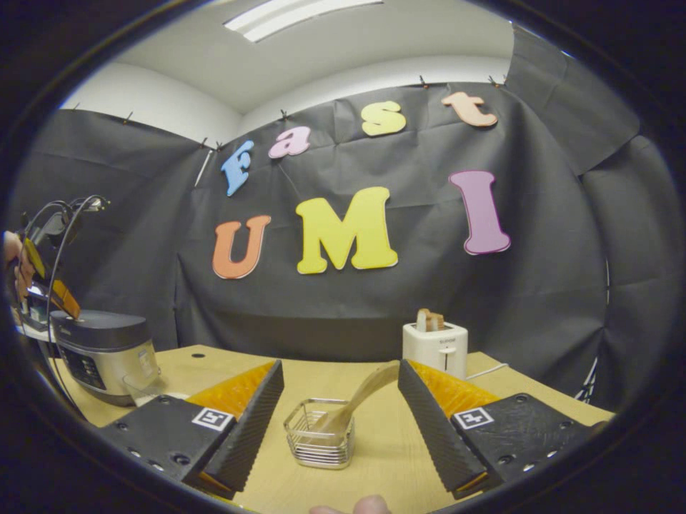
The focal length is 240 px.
**I want to know how far the point at (378, 268) is from the camera.**
72.4 centimetres

**How do the point at (263, 188) and the point at (396, 233) compare, which is closer to the camera?**
the point at (396, 233)

**Is the point at (376, 435) nearer to the point the photo was taken from than the point at (199, 222)? Reply YES or NO.**
YES

**What's the z-distance of the point at (337, 326) from the camera?**
72.7 centimetres

**So how far away from us is the point at (256, 166) in this picture?**
109.4 centimetres

**What's the length of the vector from the point at (337, 326) to the point at (396, 233)?**
39.0 centimetres

